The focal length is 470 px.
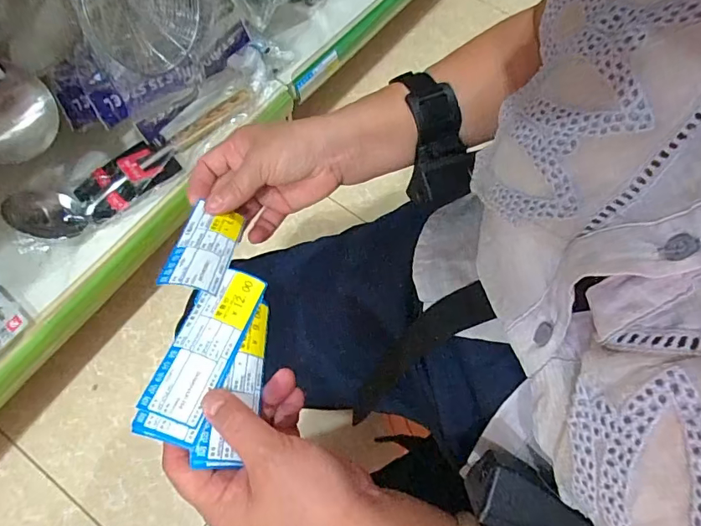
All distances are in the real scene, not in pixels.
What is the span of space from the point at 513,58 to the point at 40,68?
492 mm

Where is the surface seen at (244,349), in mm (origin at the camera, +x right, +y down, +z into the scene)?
(-65, 53, 288)

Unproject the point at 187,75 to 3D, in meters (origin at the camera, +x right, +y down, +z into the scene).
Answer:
(-0.203, -0.232, 0.580)

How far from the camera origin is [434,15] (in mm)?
1027

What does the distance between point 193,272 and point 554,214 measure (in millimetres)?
205

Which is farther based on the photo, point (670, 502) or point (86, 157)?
point (86, 157)

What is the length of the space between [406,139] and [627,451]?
25.3 cm

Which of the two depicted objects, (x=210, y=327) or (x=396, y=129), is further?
(x=396, y=129)

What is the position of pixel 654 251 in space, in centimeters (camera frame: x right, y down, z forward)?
(11.8, -0.4, 18.3)

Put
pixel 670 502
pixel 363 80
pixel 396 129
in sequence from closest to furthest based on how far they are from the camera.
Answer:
pixel 670 502 < pixel 396 129 < pixel 363 80

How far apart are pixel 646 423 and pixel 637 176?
0.098 m

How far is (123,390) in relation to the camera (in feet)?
2.318

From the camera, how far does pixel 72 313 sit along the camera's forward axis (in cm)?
60.6

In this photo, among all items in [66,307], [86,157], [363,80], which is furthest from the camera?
[363,80]

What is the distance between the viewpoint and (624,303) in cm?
18.7

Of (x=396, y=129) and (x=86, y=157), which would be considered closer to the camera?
(x=396, y=129)

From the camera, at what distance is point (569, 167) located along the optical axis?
0.216 metres

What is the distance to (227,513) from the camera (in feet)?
0.784

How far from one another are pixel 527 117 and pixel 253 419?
21.5 cm

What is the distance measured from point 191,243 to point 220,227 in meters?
0.030

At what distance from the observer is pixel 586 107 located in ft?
0.698

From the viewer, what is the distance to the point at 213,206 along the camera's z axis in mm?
345

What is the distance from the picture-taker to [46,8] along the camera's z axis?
46.9cm
